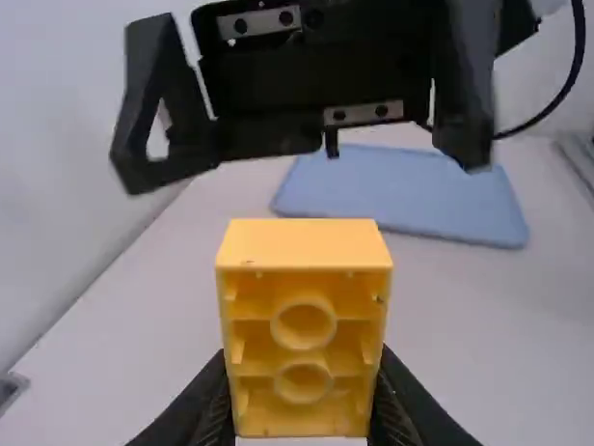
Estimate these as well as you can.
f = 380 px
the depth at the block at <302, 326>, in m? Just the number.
0.079
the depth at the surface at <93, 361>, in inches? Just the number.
14.9
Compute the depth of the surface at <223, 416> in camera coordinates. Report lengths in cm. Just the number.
7.4
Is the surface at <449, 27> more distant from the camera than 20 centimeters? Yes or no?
no
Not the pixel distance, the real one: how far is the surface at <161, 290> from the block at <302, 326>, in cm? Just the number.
42.2
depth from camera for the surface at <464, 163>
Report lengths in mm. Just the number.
108
